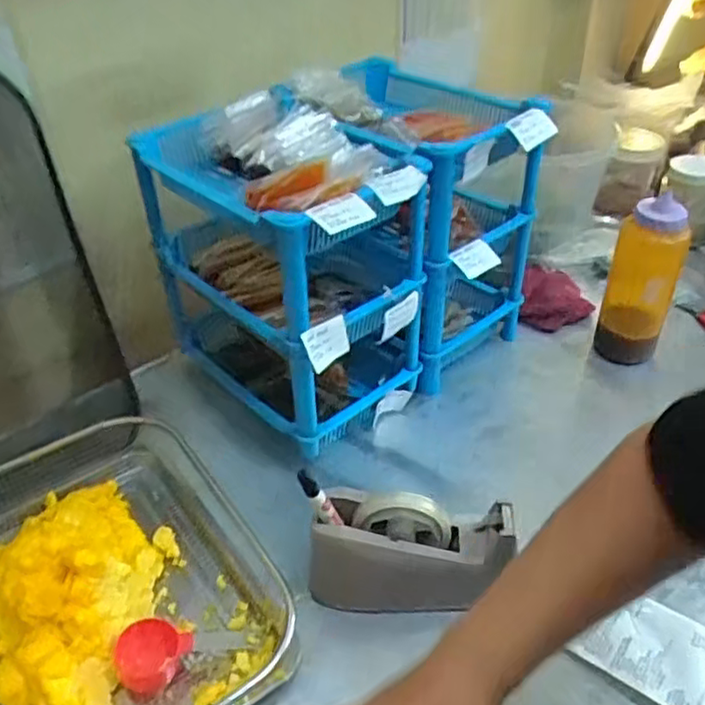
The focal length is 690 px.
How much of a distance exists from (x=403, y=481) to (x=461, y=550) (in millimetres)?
185

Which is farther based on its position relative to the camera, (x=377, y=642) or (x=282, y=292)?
(x=282, y=292)

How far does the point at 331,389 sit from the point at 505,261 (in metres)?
0.293

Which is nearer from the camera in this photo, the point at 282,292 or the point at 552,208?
the point at 282,292

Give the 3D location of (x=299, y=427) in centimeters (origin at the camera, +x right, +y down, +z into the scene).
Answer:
(-6.1, 8.7, 79.4)

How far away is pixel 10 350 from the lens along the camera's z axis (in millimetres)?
1021

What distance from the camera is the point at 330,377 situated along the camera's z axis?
91.8 cm

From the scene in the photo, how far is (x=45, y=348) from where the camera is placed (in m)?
1.011

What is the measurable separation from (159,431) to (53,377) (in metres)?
0.353

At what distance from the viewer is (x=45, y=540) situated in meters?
0.669

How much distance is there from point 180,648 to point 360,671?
0.172m

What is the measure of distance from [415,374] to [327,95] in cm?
38.1

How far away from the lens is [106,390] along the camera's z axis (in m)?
1.011

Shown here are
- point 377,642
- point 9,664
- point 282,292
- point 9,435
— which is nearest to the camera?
point 9,664

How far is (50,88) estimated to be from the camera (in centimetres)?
113.7

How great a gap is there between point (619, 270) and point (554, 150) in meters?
0.186

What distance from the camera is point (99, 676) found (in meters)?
0.597

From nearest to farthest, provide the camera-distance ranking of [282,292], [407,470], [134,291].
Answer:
[282,292]
[407,470]
[134,291]

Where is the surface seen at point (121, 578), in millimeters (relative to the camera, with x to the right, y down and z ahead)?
(-217, 212, 643)

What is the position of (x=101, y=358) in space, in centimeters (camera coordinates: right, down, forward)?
(-36.7, 0.8, 100.3)

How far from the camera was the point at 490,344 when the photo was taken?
927 millimetres

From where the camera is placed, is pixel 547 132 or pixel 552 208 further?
pixel 552 208

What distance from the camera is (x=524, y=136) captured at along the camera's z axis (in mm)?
779
